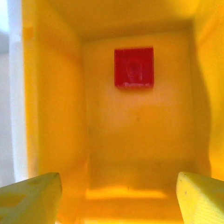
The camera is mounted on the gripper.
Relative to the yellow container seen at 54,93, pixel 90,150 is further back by 2.0 inches.
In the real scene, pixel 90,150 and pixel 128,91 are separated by 2.6 inches, point to point.
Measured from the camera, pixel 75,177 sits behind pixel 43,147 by 1.4 inches.
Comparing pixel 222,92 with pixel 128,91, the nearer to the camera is pixel 222,92.
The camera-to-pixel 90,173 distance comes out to 6.8 inches.
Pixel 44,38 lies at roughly 4.5 inches from the camera.
